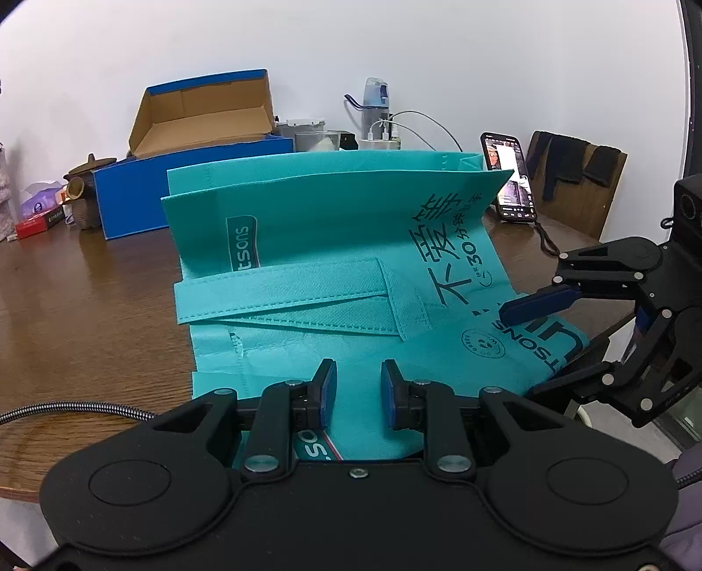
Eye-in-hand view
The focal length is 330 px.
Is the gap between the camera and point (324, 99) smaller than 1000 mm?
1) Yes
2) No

1

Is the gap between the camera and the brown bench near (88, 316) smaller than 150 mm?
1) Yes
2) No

2

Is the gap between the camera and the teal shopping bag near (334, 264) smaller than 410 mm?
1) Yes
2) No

1

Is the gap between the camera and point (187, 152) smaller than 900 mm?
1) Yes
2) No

1

